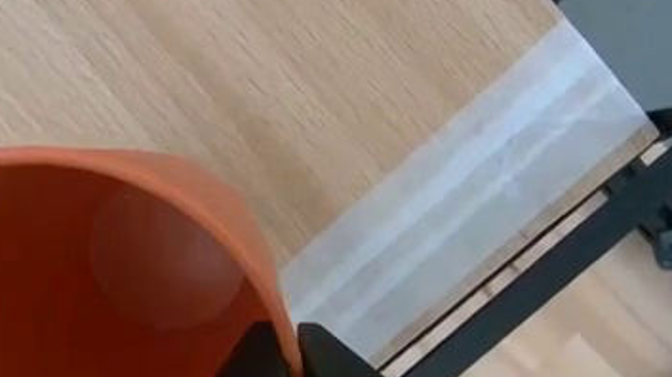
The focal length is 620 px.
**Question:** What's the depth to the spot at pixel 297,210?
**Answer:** approximately 8.3 inches

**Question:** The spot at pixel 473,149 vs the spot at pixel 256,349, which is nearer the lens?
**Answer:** the spot at pixel 256,349

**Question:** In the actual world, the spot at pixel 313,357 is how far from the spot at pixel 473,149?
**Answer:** approximately 5.5 inches

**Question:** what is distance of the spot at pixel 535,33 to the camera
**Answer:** approximately 8.5 inches

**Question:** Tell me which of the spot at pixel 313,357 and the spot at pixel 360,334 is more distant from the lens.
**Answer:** the spot at pixel 360,334

